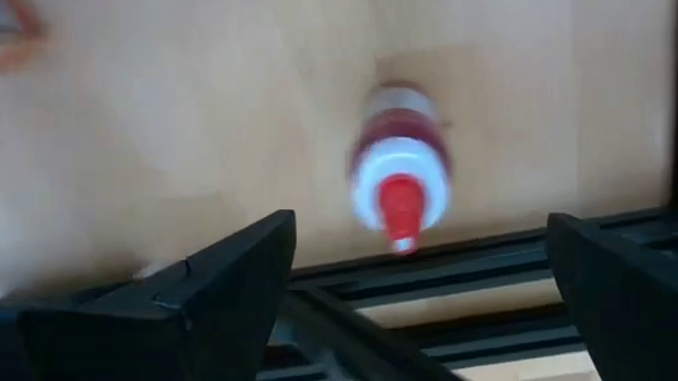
### Would the gripper still be short of the small bottle seen at (400, 159) after advancing 1in in the direction it points? True or false?
false

### Does the direction the gripper faces take it within 1.3in of the small bottle seen at (400, 159)? True or false?
true

